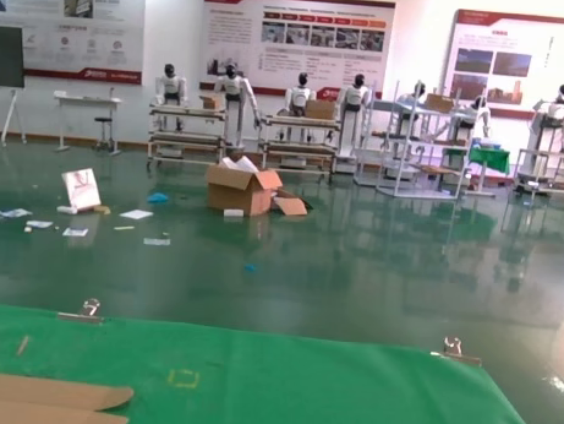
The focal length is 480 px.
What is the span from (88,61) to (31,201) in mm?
3241

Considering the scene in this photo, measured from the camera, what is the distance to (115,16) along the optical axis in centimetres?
662.7

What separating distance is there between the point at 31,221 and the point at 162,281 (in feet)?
4.928

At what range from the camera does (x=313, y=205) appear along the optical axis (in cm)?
543.2

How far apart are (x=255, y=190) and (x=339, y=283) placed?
1.359 metres

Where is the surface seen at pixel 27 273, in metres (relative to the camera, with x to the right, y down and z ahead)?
(-1.539, 0.371, 2.766)

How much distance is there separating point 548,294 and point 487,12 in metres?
4.447

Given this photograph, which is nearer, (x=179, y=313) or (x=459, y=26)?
(x=179, y=313)

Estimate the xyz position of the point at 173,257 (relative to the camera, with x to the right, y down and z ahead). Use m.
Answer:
(-0.776, 0.327, 3.357)

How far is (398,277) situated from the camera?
11.800 ft

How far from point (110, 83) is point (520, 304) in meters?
5.874

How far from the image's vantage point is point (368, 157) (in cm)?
724.0

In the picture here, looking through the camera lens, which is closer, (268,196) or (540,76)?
(268,196)

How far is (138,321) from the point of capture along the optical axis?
74.6 centimetres

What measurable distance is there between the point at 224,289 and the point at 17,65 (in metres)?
5.514

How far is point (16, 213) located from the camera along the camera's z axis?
12.422 ft

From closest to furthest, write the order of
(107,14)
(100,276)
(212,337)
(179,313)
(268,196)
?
(212,337) < (179,313) < (100,276) < (268,196) < (107,14)

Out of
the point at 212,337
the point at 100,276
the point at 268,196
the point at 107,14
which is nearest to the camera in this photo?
the point at 212,337

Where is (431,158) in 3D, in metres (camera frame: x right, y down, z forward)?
(2.046, -0.723, 6.848)

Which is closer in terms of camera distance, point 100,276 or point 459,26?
point 100,276

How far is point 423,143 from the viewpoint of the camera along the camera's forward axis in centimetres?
670.1

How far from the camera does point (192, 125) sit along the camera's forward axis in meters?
6.628

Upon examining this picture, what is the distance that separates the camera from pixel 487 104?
687.8 cm
